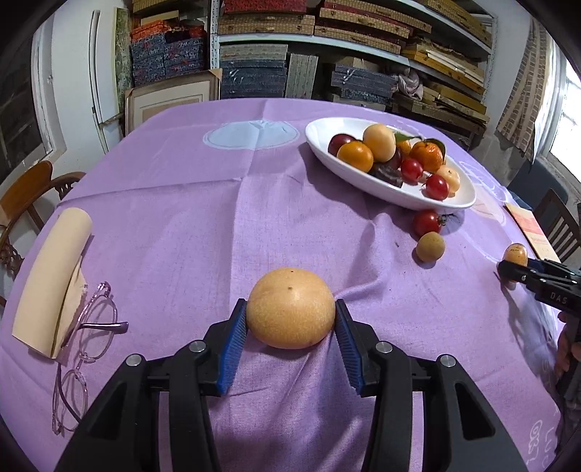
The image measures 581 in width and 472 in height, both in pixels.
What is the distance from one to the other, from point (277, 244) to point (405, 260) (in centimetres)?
11.2

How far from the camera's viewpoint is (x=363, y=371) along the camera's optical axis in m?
0.066

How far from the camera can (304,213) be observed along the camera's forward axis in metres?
0.208

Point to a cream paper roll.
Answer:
(55, 276)

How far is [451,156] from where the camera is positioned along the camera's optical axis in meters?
0.417

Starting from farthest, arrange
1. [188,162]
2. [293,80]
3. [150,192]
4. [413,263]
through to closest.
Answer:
[293,80]
[188,162]
[150,192]
[413,263]

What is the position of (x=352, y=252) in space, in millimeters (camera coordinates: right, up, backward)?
(50, -4, -180)

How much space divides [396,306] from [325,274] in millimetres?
59

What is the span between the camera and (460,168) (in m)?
0.266

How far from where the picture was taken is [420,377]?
0.202 ft

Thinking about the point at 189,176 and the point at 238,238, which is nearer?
the point at 238,238

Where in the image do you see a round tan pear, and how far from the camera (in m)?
(291,309), 0.099 m

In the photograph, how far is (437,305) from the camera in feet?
0.489

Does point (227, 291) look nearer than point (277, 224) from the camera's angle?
Yes

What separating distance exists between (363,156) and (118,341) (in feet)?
0.866

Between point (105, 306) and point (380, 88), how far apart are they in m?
1.569

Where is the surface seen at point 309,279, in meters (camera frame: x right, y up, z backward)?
(0.009, -0.016, -0.112)

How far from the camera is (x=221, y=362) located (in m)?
0.068

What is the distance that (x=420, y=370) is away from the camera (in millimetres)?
65

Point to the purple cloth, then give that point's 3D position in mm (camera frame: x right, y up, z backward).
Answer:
(218, 218), at (-67, 27, -197)
